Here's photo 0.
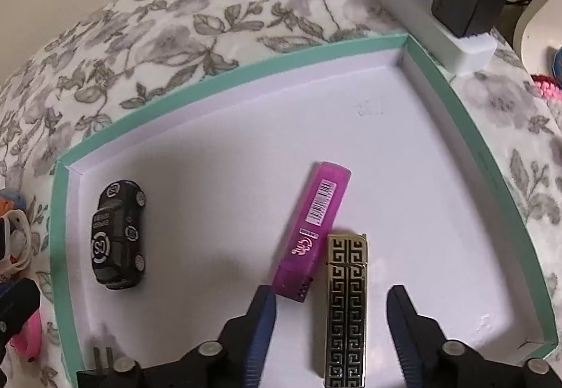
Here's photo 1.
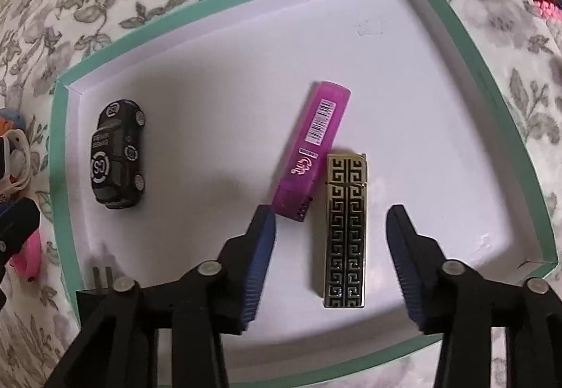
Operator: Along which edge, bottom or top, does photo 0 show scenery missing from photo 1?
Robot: Top
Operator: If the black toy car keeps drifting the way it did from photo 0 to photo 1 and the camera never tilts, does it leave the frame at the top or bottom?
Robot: Top
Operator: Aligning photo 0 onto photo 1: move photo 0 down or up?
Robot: Up
